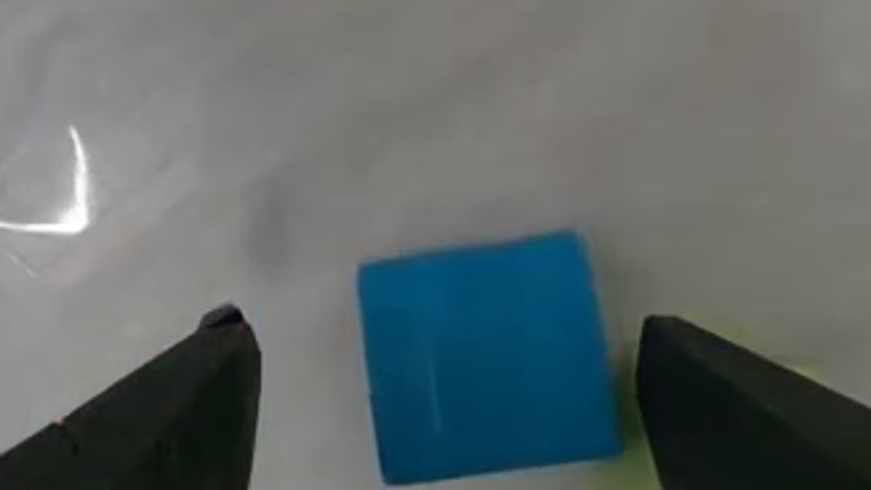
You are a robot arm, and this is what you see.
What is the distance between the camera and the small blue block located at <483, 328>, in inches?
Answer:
4.3 inches.
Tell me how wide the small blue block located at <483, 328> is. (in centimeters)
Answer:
2.9 centimeters.
